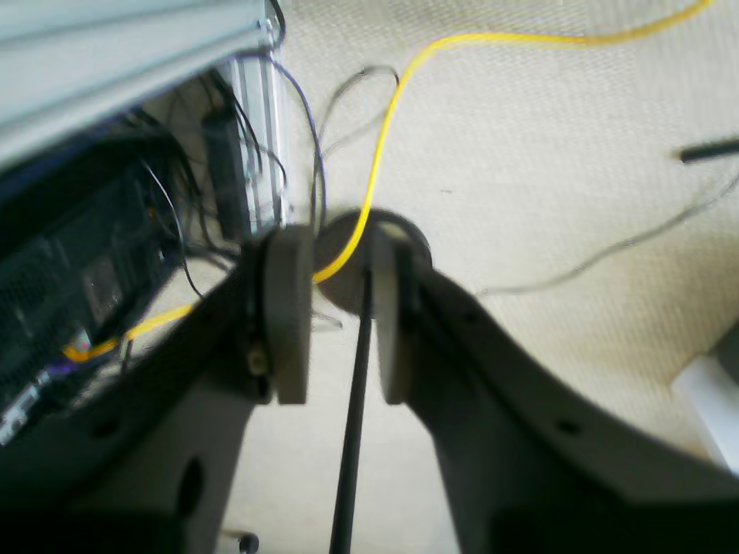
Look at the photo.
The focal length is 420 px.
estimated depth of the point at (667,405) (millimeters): 878
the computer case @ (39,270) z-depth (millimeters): 415
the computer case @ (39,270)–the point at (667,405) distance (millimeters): 1076
